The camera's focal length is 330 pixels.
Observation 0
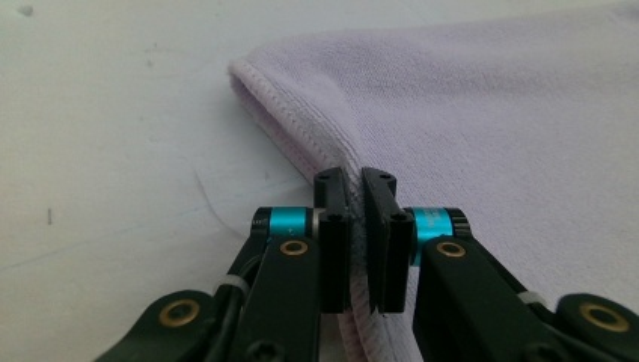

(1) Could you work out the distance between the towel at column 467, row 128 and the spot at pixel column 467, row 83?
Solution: ~1.3 inches.
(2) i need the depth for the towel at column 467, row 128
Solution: ~5.5 inches.
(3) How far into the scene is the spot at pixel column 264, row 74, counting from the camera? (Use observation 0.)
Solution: ~4.4 inches.
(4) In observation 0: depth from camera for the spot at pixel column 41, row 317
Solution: ~3.2 inches.
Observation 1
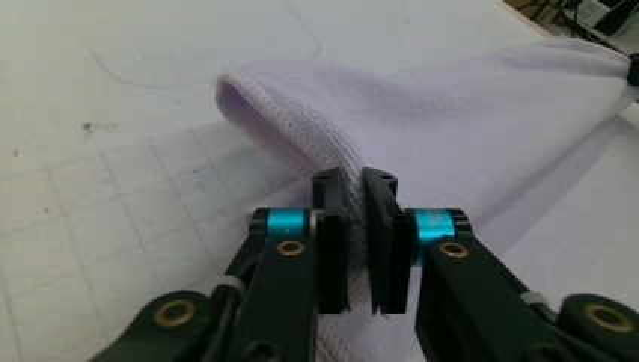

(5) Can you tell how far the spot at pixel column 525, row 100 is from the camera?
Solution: ~8.7 inches.
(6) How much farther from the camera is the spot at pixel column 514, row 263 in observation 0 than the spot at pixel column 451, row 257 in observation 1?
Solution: 1.8 inches.
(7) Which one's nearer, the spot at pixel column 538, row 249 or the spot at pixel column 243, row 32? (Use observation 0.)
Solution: The spot at pixel column 538, row 249.
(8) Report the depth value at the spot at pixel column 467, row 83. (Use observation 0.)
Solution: ~6.2 inches.
